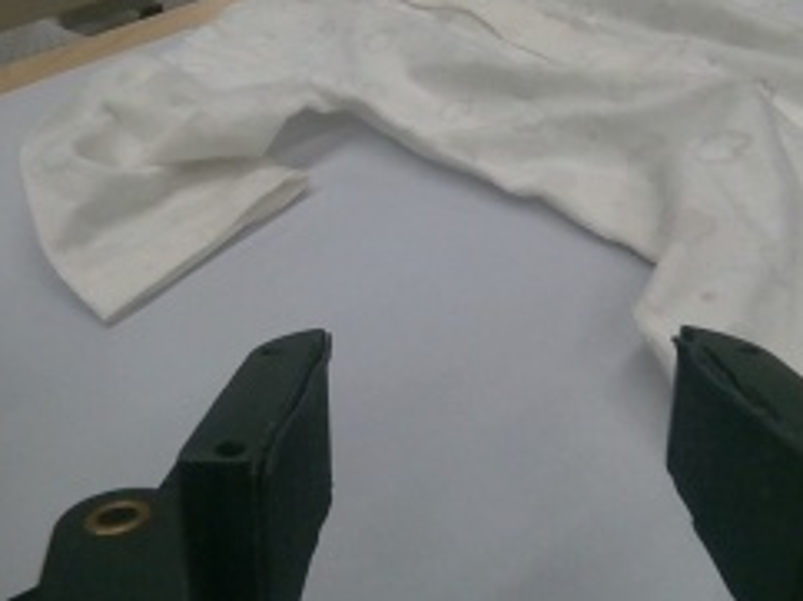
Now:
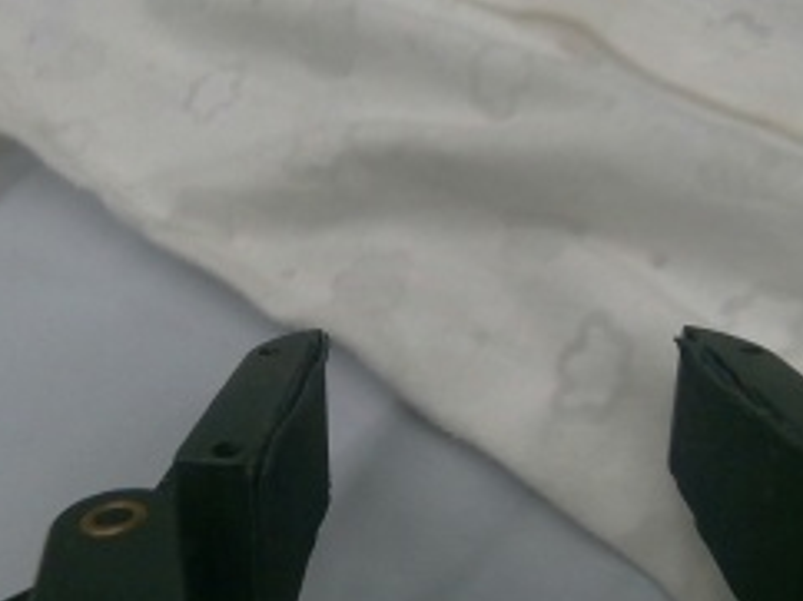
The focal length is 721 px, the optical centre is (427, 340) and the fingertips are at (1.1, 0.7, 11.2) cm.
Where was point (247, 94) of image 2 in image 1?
[479, 105]
